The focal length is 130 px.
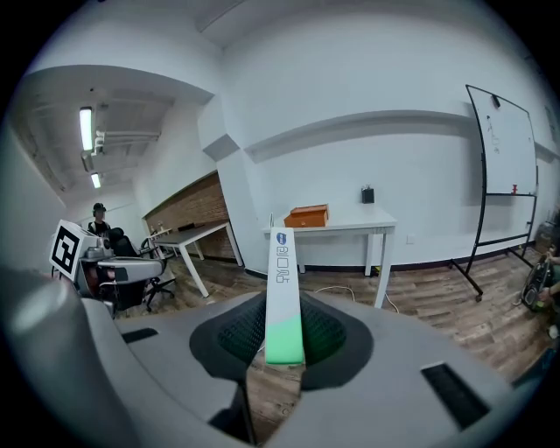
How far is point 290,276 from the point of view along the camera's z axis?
0.104 metres

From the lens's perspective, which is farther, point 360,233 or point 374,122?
point 374,122

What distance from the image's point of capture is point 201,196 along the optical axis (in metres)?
2.195

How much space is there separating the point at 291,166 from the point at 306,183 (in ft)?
0.816

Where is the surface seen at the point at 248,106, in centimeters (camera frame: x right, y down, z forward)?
(-36.2, -132.5, 116.5)

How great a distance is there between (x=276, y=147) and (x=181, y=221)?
2.879 m

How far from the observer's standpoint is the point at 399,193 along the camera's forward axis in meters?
1.024

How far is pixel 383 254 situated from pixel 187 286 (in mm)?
2604

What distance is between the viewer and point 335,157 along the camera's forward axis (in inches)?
46.42

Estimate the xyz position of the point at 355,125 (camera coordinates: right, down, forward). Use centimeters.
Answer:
(71.6, -95.5, 99.8)

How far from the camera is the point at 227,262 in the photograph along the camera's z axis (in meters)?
2.422

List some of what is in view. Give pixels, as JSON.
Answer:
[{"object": "orange-brown box", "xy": [306, 215]}, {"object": "whiteboard stand", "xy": [503, 174]}]

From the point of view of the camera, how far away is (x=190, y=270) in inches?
55.55

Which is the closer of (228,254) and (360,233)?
(360,233)

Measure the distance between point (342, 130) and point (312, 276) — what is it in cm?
167.1

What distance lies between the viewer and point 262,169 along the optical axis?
5.016 ft

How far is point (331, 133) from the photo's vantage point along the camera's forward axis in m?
1.115

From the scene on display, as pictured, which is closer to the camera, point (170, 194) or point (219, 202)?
point (219, 202)
